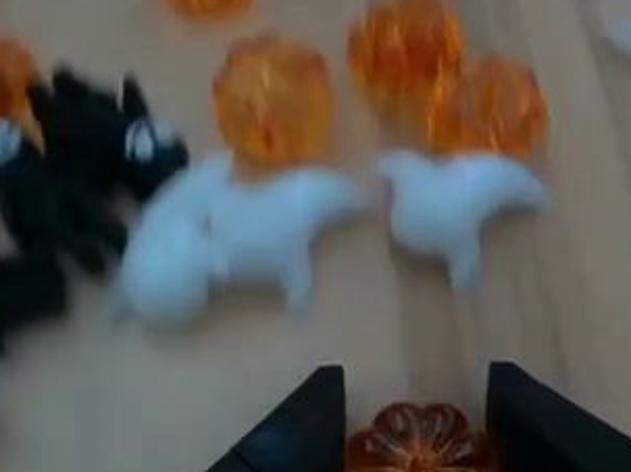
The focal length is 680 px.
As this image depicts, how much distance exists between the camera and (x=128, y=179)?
0.122m

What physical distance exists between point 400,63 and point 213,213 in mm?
47

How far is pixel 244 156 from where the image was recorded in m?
0.133

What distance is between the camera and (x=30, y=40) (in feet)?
0.500

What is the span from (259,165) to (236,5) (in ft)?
0.139

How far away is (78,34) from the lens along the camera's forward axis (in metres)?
0.152

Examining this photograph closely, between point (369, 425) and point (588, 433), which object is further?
point (369, 425)

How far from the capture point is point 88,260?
0.119m

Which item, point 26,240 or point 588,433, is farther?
point 26,240

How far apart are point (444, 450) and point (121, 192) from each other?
7.2cm

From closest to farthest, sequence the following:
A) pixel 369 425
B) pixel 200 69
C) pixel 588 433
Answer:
pixel 588 433, pixel 369 425, pixel 200 69

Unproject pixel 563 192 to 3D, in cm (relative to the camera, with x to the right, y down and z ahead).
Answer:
(4.8, -0.8, 13.0)

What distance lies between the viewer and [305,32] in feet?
0.494

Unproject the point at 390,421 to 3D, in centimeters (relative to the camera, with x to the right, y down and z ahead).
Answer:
(1.1, 2.8, 9.9)

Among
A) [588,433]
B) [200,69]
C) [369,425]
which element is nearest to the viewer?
[588,433]

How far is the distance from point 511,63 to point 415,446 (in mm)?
87

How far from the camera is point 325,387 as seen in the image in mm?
95

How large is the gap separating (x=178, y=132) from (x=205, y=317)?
3.9 cm

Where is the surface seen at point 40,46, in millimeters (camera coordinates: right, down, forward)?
(-59, -41, 151)

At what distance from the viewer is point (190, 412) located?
114mm

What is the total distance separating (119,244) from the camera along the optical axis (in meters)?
0.118

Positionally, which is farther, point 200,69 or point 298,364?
point 200,69
